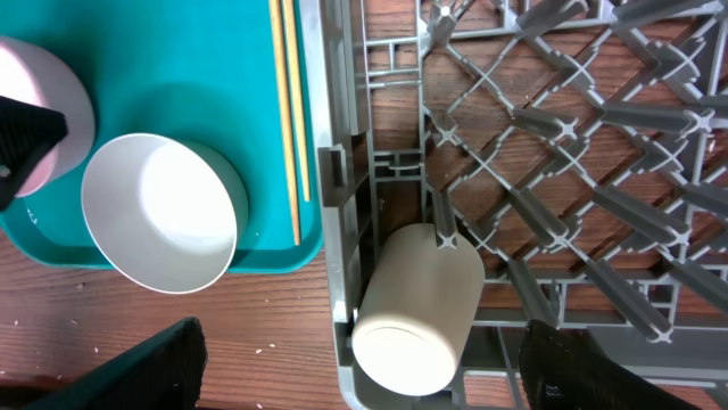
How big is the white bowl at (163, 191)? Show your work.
Actual size ≈ 12.1 cm
Edge pixels: (82, 196), (243, 232)
Size in the image = √((243 - 82)² + (232 - 196)²) = 165 px
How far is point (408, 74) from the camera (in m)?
0.25
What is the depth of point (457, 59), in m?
0.24
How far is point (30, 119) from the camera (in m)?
0.21
